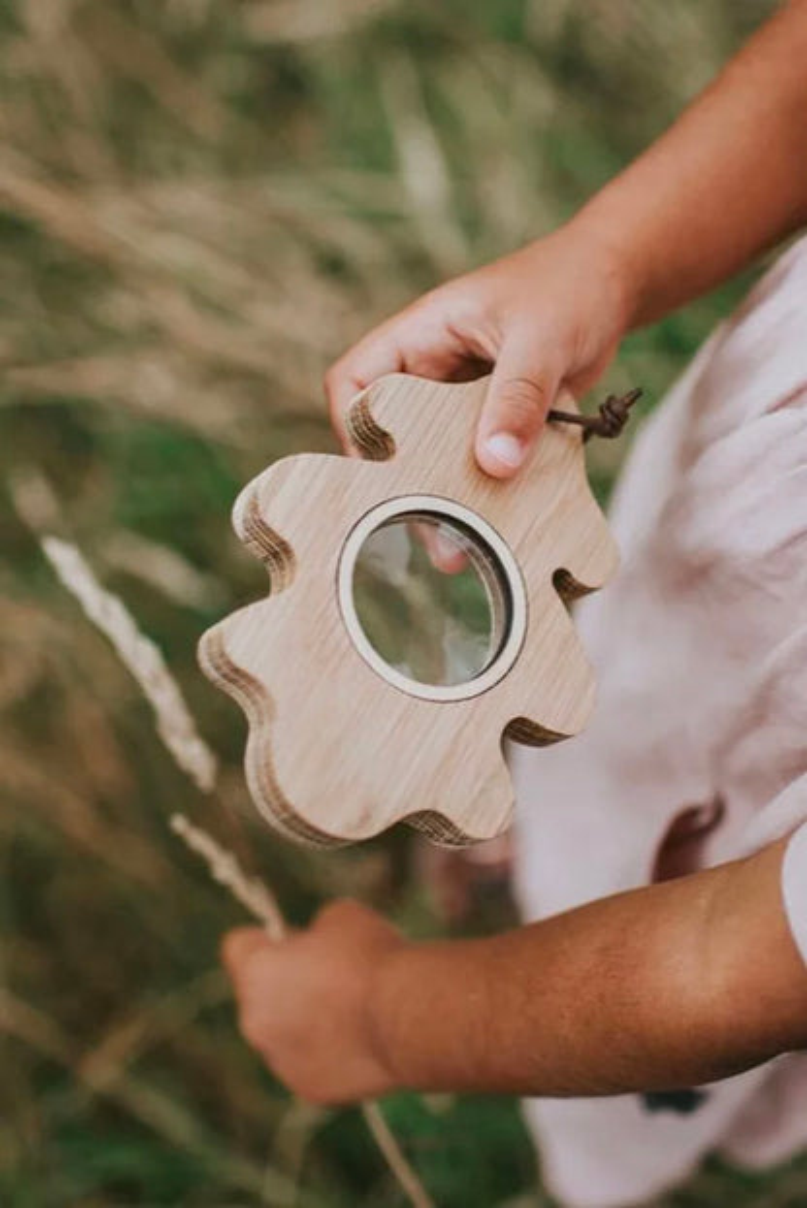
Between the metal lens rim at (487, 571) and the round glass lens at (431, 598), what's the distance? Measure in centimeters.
2.3 centimeters
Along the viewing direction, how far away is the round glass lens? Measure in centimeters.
53.8 centimeters
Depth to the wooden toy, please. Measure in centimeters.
48.8 centimeters
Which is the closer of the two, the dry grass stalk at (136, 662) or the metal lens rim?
The metal lens rim
